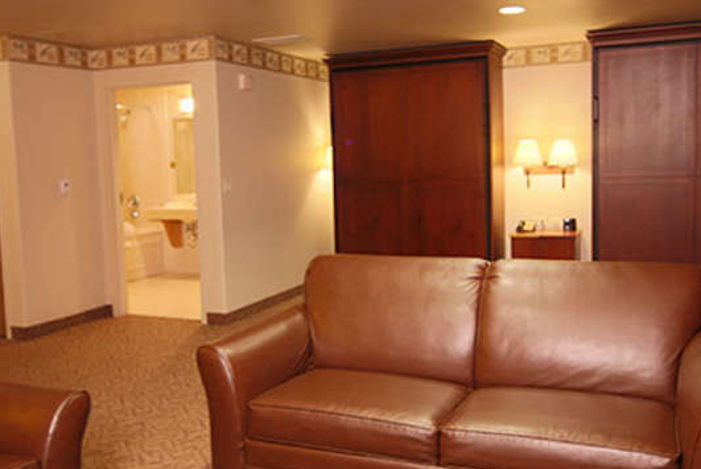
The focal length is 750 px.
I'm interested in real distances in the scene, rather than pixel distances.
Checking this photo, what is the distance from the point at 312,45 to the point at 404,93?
92 cm

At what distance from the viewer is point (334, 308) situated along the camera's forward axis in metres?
3.18

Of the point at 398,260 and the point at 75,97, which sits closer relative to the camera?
the point at 398,260

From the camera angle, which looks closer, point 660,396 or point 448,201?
point 660,396

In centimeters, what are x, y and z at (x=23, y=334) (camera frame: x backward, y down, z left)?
(-593, 78, 254)

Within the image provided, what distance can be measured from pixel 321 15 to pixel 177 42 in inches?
57.8

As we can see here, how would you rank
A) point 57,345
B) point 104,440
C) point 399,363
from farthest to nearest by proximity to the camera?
point 57,345, point 104,440, point 399,363

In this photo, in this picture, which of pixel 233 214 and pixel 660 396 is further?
pixel 233 214

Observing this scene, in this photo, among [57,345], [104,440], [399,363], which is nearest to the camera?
[399,363]

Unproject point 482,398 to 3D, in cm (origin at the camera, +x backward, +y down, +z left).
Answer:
(-259, 57, -46)

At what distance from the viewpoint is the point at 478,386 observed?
2.86m

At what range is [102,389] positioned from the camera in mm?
4505

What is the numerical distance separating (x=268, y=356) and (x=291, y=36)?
3.78m

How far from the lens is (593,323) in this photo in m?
2.75

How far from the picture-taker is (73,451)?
228 cm

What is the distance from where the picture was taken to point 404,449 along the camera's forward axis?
239 cm

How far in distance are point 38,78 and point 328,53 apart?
247 centimetres

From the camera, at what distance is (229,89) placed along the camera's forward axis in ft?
20.2

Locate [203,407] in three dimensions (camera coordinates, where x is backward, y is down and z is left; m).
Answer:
(-4.08, 0.94, 0.79)

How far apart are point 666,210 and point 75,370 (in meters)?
4.64

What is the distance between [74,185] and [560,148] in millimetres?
4178

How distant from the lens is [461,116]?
6556 mm

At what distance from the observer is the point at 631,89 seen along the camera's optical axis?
6023 millimetres
